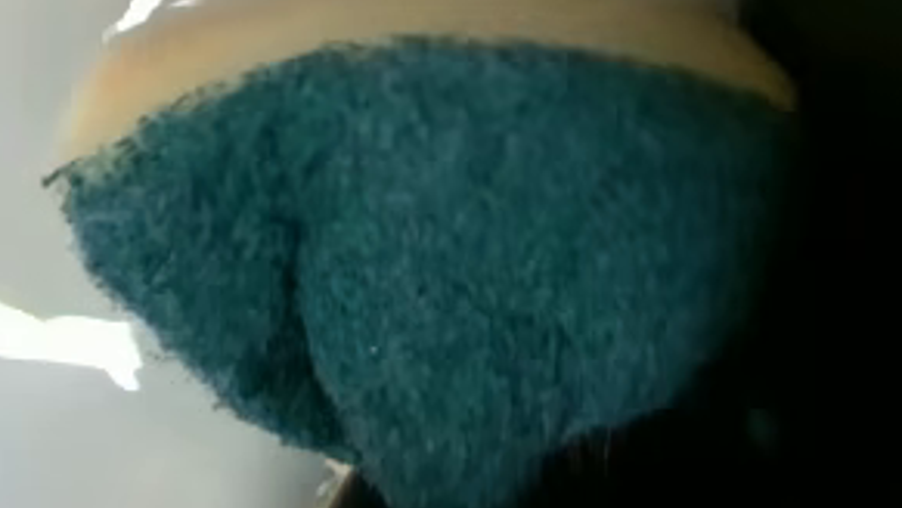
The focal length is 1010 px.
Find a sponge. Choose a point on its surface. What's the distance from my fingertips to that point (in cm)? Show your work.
Where the fingertips would meet: at (460, 483), depth ≈ 9.5 cm
Sponge: at (441, 280), depth ≈ 7.6 cm
Ahead = object depth - fingertip depth = 7.6 - 9.5 = -1.9 cm
Right of the fingertips ≈ -0.1 cm
Down from the fingertips ≈ -2.2 cm
Straight-line distance = √(ahead² + right² + down²) = √((-1.9)² + (-0.1)² + (-2.2)²) = 2.9 cm
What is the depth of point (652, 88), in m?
0.076
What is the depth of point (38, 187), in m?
0.097
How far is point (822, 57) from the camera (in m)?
0.077
